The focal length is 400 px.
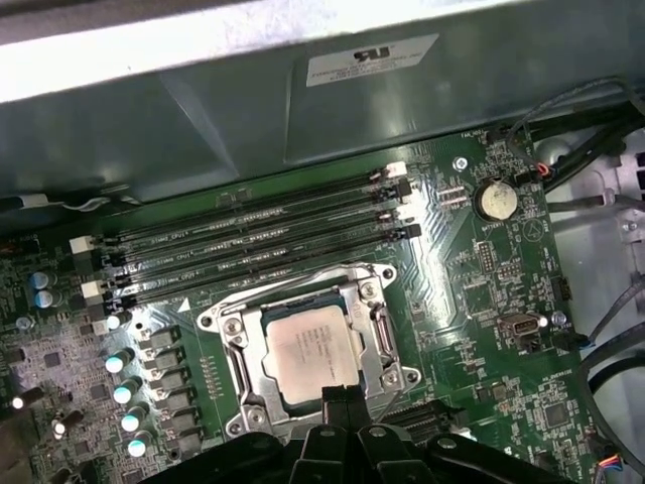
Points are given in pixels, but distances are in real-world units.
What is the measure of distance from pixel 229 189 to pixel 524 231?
0.520ft

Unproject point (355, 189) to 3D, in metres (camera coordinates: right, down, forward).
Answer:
(0.018, -0.029, 0.203)

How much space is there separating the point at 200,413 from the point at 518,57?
200mm

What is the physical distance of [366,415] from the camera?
0.126 meters

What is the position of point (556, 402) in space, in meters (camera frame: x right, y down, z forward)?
(0.131, 0.087, 0.219)

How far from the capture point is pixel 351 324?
0.649 feet

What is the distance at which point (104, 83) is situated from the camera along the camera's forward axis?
0.051 meters

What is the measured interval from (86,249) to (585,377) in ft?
0.828

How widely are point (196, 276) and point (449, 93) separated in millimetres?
139

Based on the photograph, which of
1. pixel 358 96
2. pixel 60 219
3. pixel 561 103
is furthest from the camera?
pixel 561 103

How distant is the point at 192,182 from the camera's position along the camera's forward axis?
0.185 metres

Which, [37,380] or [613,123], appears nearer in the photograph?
[37,380]

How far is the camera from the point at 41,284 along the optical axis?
18.1 cm

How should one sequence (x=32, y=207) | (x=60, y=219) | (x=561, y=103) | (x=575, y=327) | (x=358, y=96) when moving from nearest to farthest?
1. (x=358, y=96)
2. (x=32, y=207)
3. (x=60, y=219)
4. (x=561, y=103)
5. (x=575, y=327)

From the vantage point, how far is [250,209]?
0.650ft

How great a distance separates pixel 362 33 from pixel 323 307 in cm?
15.4

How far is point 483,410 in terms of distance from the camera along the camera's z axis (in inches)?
8.42

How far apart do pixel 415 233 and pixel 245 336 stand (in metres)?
0.097

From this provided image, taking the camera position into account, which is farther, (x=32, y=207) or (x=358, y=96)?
(x=32, y=207)

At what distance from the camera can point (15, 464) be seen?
0.179 meters

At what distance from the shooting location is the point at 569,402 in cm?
22.0

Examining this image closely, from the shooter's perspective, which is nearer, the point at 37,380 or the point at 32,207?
the point at 32,207

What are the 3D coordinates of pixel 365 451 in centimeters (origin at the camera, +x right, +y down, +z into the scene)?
(1.1, 5.1, 9.9)
